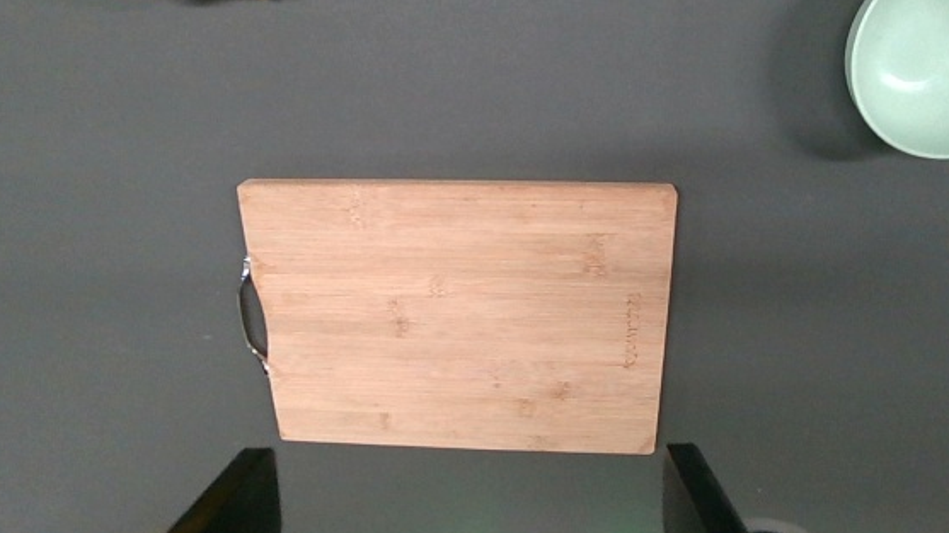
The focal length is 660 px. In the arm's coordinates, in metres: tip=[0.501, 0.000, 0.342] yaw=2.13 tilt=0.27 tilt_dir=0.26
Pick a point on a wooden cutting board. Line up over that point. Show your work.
Wooden cutting board: at (443, 312)
Going straight down, the gripper lands at: (536, 163)
Gap right in the image ≈ -0.075 m
Gap up in the image ≈ -0.117 m
Image right, in the arm's axes = (cos(yaw), sin(yaw)) = (cos(2.13), sin(2.13)) = (-0.531, 0.848)
Image up, in the arm's axes = (-sin(yaw), cos(yaw)) = (-0.848, -0.531)
Move = gap right × image right + gap up × image up = -0.075 × (-0.531, 0.848) + (-0.117) × (-0.848, -0.531) = (0.139, -0.001) m
New position = tip + move = (0.501, 0.000) + (0.139, -0.001) = (0.640, -0.001) m
Length of the move = √(0.139² + (-0.001)²) = 0.139 m
Lined up to begin with (within 0.02 m)? 0.139 ≥ 0.02, so no
